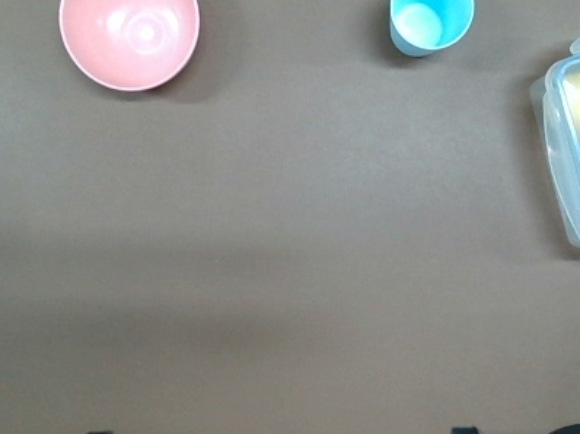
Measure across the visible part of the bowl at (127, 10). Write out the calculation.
Physical size ~ 13.0 cm
Opposite edges: (60, 18), (198, 18)
Size in the image = 198 - 60 = 138 px
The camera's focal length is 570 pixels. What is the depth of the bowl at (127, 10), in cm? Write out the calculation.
Depth = focal length * physical size / size in the image = 570 * 13.0 / 138 = 53.7 cm
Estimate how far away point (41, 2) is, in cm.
58.0
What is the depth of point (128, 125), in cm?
59.3
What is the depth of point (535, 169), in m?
0.598
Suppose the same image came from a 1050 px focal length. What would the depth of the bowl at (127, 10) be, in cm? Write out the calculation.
Depth = focal length * physical size / size in the image = 1050 * 13.0 / 138 = 98.9 cm
